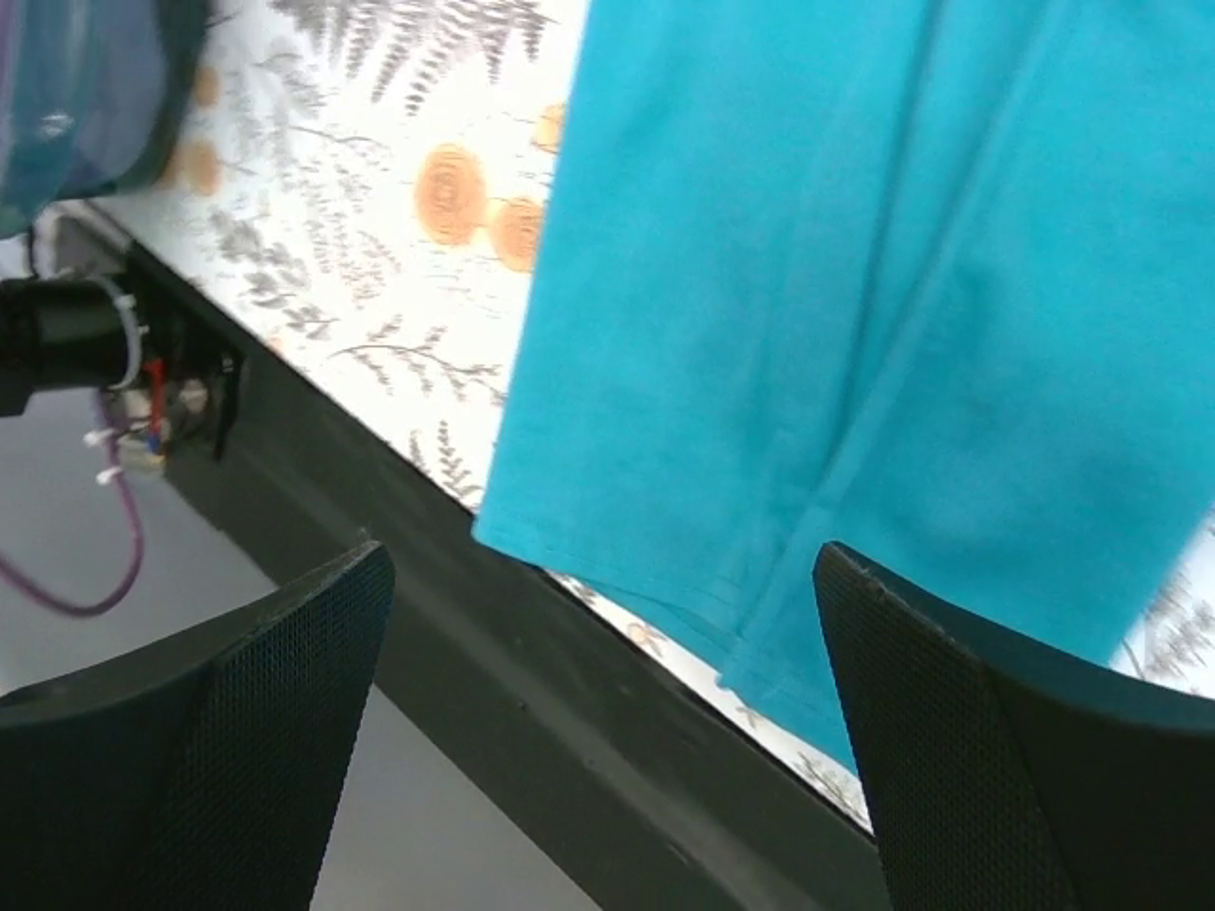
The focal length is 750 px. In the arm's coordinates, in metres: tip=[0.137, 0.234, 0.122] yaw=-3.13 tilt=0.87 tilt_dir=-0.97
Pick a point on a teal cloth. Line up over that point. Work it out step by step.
Teal cloth: at (876, 270)
Going straight down, the gripper lands at: (786, 474)
Offset right in the image: about 0.025 m
Offset up in the image: about 0.061 m
Image right, in the arm's axes = (cos(yaw), sin(yaw)) = (cos(-3.13), sin(-3.13)) = (-1.000, -0.012)
Image up, in the arm's axes = (-sin(yaw), cos(yaw)) = (0.012, -1.000)
Move = offset right * image right + offset up * image up = 0.025 * (-1.000, -0.012) + 0.061 * (0.012, -1.000) = (-0.024, -0.061) m
Target = tip + move = (0.137, 0.234) + (-0.024, -0.061) = (0.113, 0.173) m
Distance to move = sqrt((-0.024)^2 + (-0.061)^2) = 0.066 m
Lined up before moving (within 0.02 m)? 0.066 >= 0.02, so no
